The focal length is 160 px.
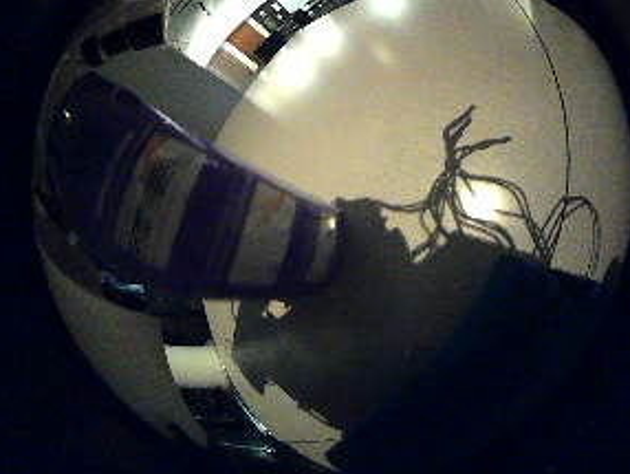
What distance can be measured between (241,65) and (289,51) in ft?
12.471

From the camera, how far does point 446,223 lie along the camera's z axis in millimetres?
66

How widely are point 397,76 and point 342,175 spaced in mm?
98

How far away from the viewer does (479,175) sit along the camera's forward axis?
0.052m

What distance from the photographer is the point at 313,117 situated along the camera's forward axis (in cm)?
14.0

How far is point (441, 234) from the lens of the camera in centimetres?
6.7

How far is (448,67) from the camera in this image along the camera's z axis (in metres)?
0.049

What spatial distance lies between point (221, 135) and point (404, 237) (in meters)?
0.757

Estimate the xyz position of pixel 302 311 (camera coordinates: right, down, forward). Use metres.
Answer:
(-0.009, 0.050, 0.111)

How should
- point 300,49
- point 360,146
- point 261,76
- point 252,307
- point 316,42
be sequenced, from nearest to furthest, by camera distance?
point 360,146, point 252,307, point 316,42, point 300,49, point 261,76

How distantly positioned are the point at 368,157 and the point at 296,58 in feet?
1.347

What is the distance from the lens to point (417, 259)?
73mm

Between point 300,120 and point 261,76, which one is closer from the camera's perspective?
point 300,120

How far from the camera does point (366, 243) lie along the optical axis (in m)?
0.086

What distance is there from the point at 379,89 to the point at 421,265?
13.2 centimetres

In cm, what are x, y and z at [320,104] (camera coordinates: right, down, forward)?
(0.3, -13.7, 13.7)

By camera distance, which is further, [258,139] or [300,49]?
[300,49]

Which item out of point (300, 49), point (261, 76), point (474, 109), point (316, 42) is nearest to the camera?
point (474, 109)

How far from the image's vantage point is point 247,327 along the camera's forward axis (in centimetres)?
15.5

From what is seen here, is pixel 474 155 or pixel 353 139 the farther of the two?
pixel 353 139

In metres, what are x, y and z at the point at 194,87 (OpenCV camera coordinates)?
(-1.124, -1.172, 0.842)

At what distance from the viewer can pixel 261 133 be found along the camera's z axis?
0.228 meters

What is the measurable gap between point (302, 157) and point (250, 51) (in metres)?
5.226
